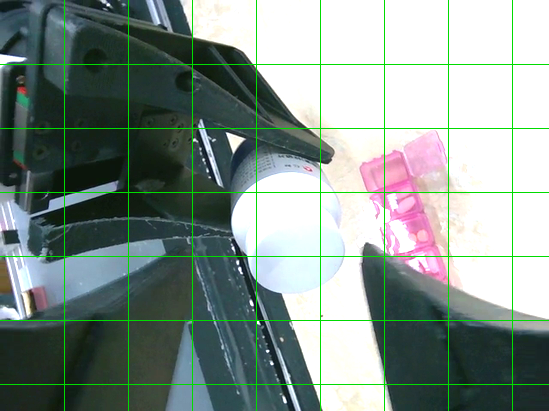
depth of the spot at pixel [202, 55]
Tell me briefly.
Its depth is about 0.160 metres.

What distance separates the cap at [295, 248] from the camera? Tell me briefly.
Roughly 0.131 metres.

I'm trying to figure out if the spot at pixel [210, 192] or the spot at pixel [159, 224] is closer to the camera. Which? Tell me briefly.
The spot at pixel [159, 224] is nearer the lens.

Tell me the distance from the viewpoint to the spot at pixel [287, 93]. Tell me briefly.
Its depth is about 0.358 metres.

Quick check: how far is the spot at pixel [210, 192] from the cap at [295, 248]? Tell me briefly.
roughly 0.087 metres

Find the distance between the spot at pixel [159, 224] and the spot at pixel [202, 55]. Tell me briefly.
Best guess: 0.084 metres.

